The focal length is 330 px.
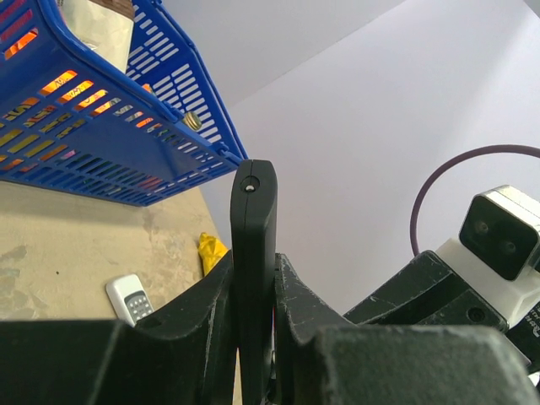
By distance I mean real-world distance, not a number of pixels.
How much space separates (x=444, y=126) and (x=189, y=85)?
0.60 meters

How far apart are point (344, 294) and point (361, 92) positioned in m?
0.52

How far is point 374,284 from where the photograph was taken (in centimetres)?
78.5

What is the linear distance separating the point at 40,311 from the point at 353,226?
655 mm

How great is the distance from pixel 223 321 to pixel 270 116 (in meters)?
0.87

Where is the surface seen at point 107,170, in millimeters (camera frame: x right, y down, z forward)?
(-214, -44, 417)

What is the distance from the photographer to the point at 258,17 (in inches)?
27.29

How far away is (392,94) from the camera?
0.84m

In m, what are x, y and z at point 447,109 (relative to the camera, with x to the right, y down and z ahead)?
(0.421, -0.234, 0.797)

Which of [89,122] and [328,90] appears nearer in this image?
[89,122]

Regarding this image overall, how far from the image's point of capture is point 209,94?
1.984ft

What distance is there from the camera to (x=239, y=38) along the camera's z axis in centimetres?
72.4

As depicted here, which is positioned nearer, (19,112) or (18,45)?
(18,45)

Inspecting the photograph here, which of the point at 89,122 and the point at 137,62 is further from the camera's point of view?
the point at 137,62

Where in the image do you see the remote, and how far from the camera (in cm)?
(253, 211), 9.0 cm

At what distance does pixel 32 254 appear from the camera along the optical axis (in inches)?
13.70

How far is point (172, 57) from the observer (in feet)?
2.01

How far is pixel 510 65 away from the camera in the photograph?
0.78 metres
